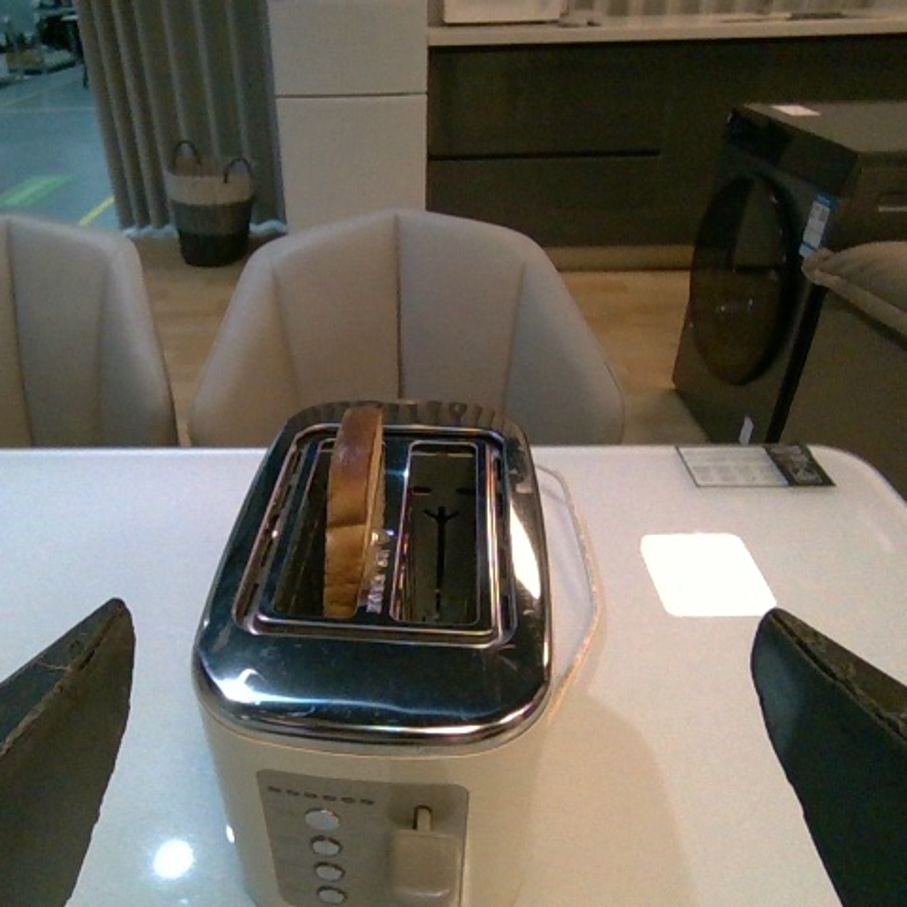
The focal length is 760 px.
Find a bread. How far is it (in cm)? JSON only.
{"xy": [356, 499], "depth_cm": 34.7}
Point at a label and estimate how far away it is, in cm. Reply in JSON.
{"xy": [756, 467], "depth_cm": 74.4}
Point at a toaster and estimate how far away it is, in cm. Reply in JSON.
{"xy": [380, 662], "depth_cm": 29.8}
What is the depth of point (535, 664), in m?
0.300
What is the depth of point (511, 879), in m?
0.361
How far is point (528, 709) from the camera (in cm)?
28.8
